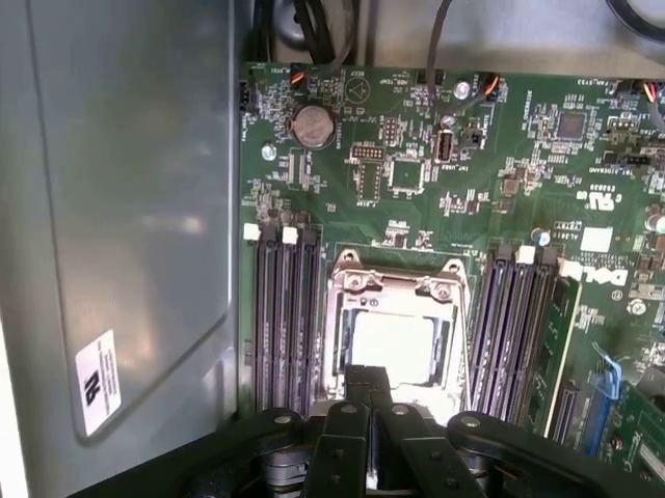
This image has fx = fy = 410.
What's the 3D distance the thin silvery metal cpu cover at column 395, row 278 to the surface at column 409, row 139?
A) 0.9 inches B) 2.8 inches C) 1.6 inches
-> B
Distance to the surface at column 541, row 157 exceeds distance to the surface at column 97, row 285 by how much?
A) 2.9 inches B) 1.5 inches
-> A
Please determine whether the surface at column 40, row 146 is closer to the camera than the surface at column 409, row 139.
A) No B) Yes
-> B
Find the depth of the thin silvery metal cpu cover at column 395, row 278.
A) 2.5 inches B) 15.8 inches C) 8.5 inches D) 4.6 inches
-> C
The surface at column 150, row 297 vs the surface at column 454, row 56: is the first one farther from the camera?
A) No B) Yes
-> A
